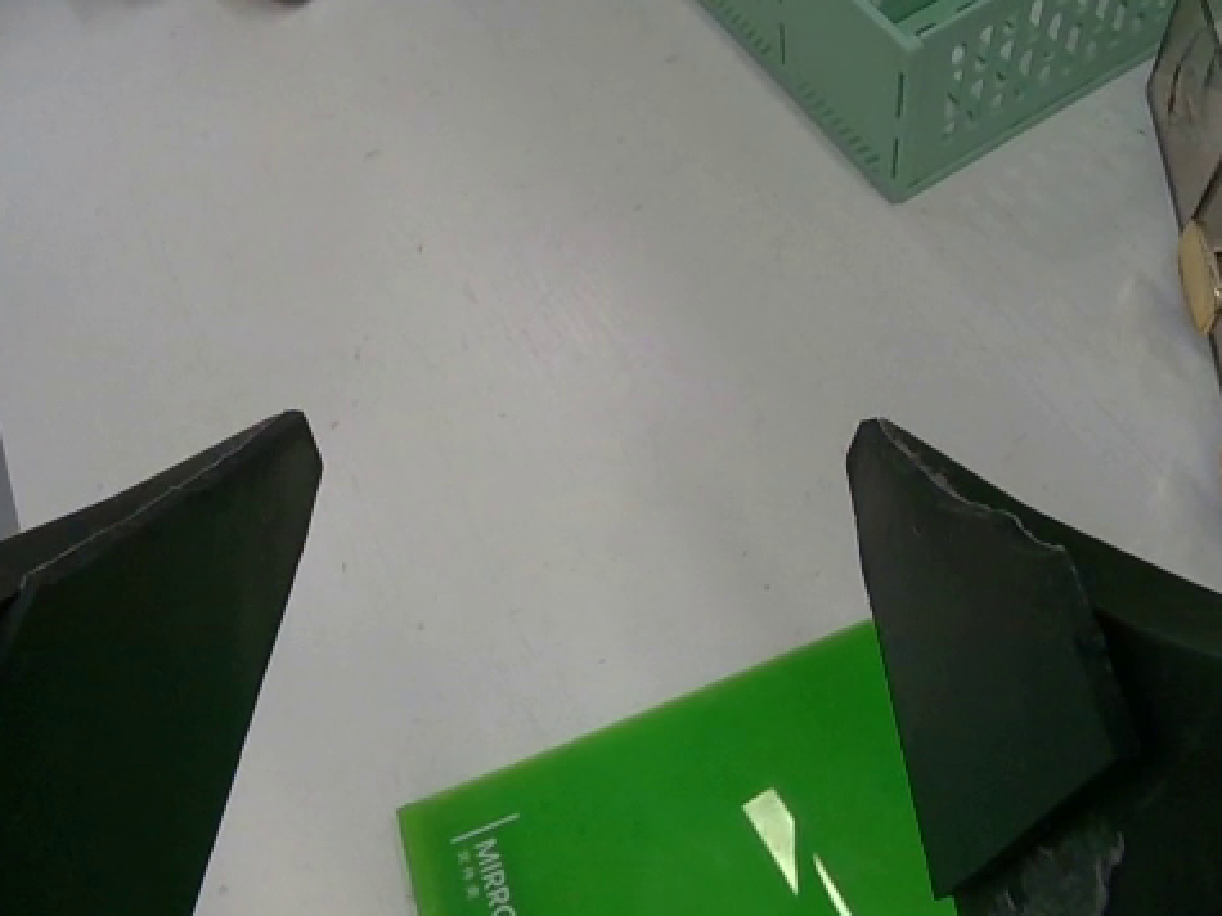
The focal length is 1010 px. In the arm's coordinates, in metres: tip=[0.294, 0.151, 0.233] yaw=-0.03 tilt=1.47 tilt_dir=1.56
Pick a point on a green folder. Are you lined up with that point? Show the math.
Green folder: at (744, 806)
Spot straight below the gripper: (698, 738)
Error right in the image ≈ 0.014 m
Error up in the image ≈ -0.020 m
Image right, in the arm's axes = (cos(yaw), sin(yaw)) = (cos(-0.03), sin(-0.03)) = (1.000, -0.030)
Image up, in the arm's axes = (-sin(yaw), cos(yaw)) = (0.030, 1.000)
Move = error right · image right + error up · image up = 0.014 · (1.000, -0.030) + (-0.020) · (0.030, 1.000) = (0.013, -0.020) m
Target = tip + move = (0.294, 0.151) + (0.013, -0.020) = (0.307, 0.131) m
Length of the move = √(0.013² + (-0.020)²) = 0.024 m
Lined up (within 0.02 m)? 0.024 ≥ 0.02, so no
